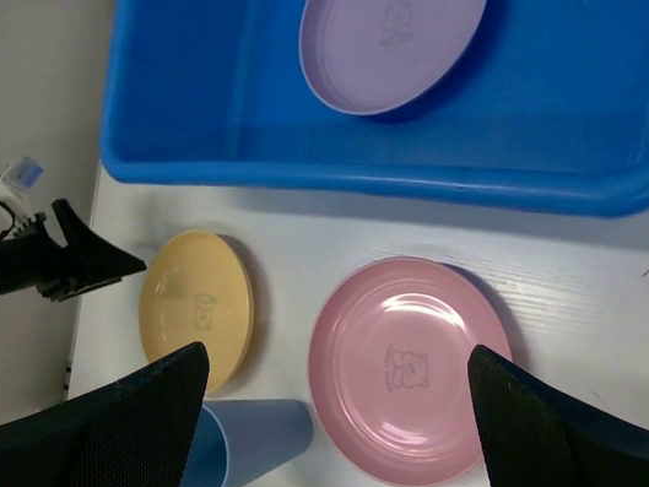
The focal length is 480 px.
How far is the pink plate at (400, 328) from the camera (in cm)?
43.0
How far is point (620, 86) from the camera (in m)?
0.355
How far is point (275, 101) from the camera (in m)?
0.544
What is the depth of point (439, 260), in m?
0.431
